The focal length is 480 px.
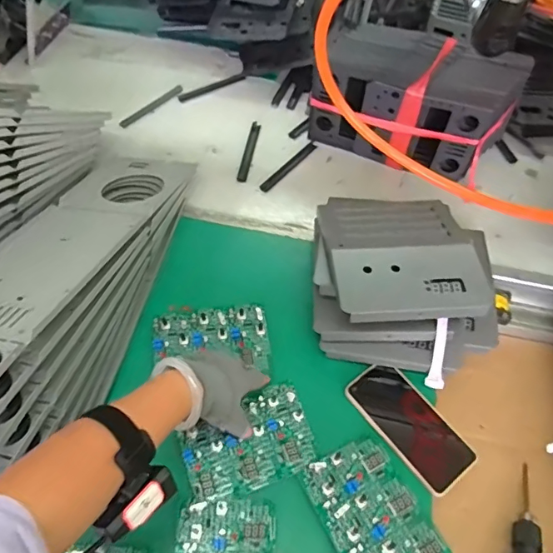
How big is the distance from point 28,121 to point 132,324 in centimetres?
30.5

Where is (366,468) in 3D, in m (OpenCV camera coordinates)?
(0.103, 0.218, 0.540)

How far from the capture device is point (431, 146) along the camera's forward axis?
789mm

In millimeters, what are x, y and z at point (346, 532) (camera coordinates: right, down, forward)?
(74, 268, 498)

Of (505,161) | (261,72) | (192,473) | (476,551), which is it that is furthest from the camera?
(261,72)

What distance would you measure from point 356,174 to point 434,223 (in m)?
0.228

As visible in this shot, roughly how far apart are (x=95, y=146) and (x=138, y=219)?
0.218 meters

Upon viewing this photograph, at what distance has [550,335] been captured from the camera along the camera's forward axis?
0.701m

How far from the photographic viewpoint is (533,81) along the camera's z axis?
905mm

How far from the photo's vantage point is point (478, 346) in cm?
61.1

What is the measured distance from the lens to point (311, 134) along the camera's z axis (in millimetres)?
861

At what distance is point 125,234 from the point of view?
573mm

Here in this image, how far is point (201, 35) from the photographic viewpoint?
3.237 ft

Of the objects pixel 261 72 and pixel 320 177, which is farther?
pixel 261 72

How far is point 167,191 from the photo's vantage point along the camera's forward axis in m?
0.677

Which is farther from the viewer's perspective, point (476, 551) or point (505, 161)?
point (505, 161)

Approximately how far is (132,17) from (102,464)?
1080 millimetres

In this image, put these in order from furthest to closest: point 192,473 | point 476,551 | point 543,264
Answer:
point 543,264 → point 476,551 → point 192,473

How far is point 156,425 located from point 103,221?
0.949ft

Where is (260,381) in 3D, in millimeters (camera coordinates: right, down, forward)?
(-19, 124, 561)

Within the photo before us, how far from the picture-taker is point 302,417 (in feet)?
1.853

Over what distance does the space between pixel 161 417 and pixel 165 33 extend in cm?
90.8

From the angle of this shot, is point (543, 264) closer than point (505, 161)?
Yes
